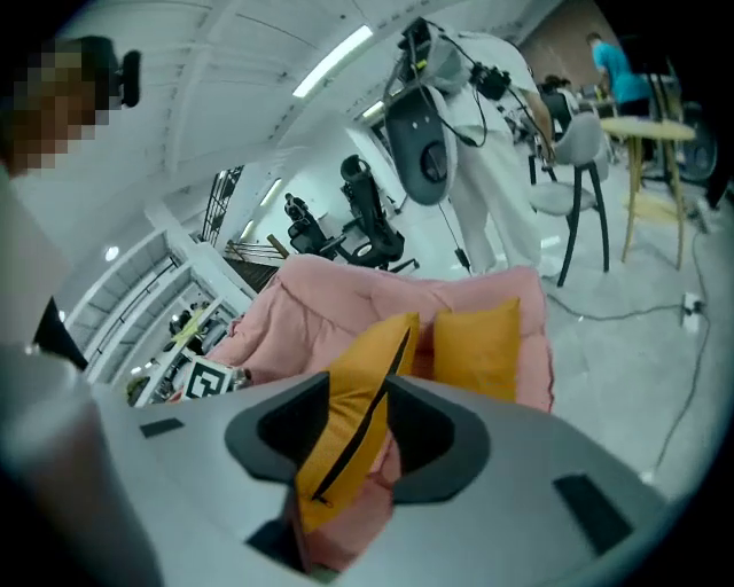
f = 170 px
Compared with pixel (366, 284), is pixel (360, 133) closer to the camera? no
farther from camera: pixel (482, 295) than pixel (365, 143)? no
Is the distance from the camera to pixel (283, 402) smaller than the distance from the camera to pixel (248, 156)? yes
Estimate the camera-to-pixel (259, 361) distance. 38.2cm
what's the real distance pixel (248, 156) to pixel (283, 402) 372.9cm
